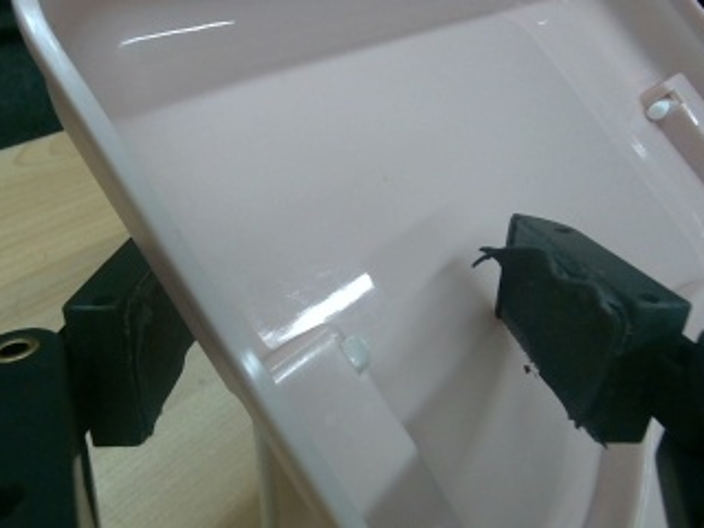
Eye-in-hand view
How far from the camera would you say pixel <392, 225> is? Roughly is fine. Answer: About 11 centimetres
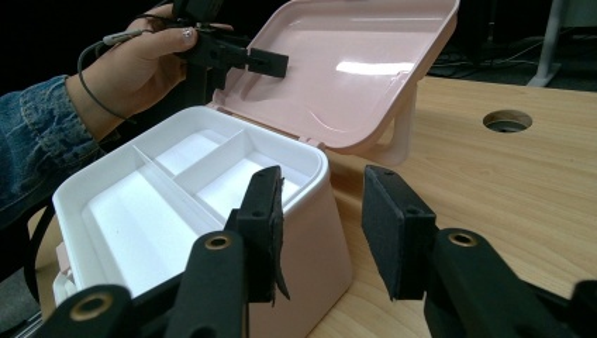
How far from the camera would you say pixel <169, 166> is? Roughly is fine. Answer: About 30 centimetres
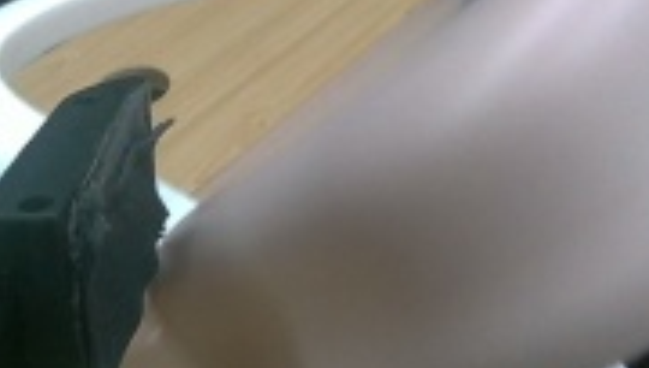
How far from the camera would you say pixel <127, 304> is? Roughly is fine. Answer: About 9 centimetres
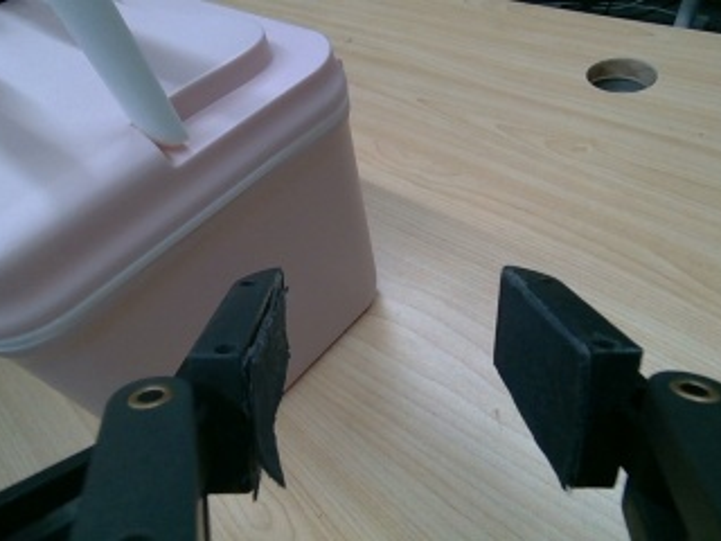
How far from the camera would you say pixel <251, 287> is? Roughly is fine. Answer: About 9 centimetres
